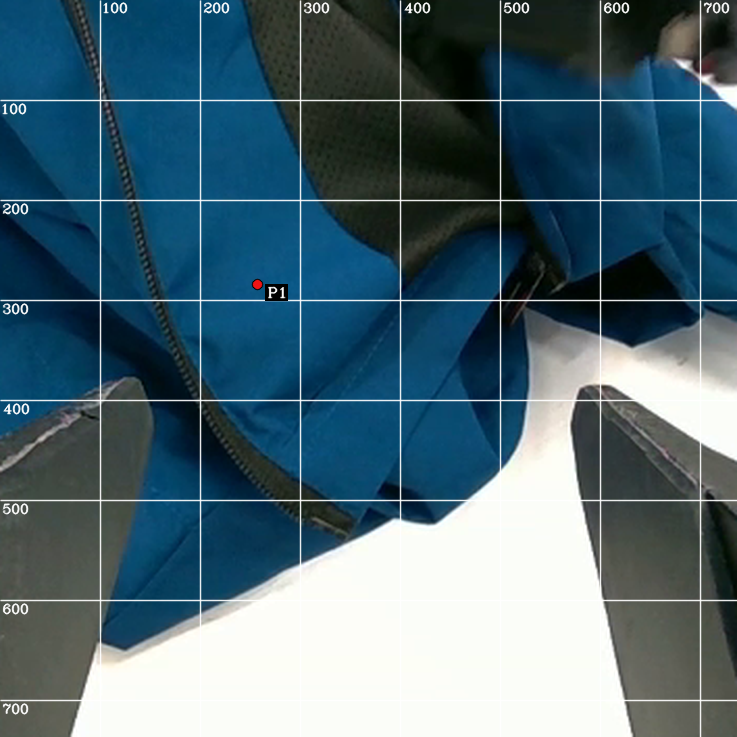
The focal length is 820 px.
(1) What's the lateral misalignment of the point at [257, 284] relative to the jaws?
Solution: Left 31 mm
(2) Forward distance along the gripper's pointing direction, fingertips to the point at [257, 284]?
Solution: 67 mm
